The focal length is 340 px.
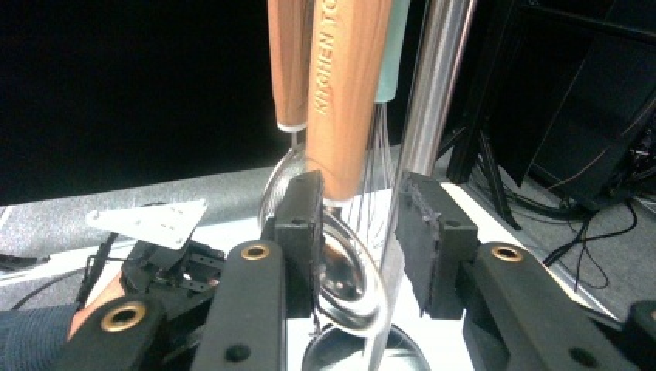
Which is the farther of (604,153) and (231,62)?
(604,153)

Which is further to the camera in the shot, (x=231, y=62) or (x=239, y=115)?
(x=239, y=115)

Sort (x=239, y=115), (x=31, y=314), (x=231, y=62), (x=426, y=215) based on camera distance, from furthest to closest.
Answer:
(x=239, y=115)
(x=231, y=62)
(x=31, y=314)
(x=426, y=215)

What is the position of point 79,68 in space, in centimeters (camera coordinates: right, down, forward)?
(-69.3, -32.5, 93.4)

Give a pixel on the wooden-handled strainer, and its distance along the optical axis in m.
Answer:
[345, 99], 0.109 m

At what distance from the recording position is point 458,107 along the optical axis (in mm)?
1451

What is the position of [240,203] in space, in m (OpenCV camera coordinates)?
(-0.339, 0.072, 1.314)

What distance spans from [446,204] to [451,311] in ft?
0.08

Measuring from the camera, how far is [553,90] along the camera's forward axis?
1.15 meters

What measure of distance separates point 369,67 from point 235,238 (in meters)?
0.41

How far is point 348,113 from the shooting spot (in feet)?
0.37

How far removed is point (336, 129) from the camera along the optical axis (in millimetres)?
119

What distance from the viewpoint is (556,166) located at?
4.656 feet

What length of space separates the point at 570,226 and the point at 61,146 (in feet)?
6.27

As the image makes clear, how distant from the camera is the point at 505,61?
1.22 m

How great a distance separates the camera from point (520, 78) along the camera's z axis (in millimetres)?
1238

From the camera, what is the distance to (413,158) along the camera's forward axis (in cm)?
15.5

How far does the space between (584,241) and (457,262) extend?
1613mm
